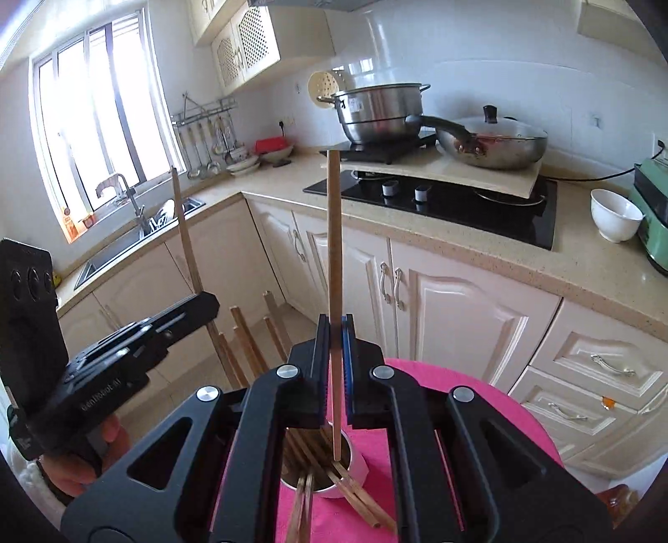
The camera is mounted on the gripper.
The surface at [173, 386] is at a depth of 1090 millimetres.
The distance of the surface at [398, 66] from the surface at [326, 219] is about 737 millimetres.
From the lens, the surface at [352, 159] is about 754 millimetres away.
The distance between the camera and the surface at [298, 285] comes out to 1207 millimetres.
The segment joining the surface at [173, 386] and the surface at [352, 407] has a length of 1530 millimetres.
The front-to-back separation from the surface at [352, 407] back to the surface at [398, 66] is 754 millimetres.
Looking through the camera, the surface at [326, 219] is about 729 millimetres away.
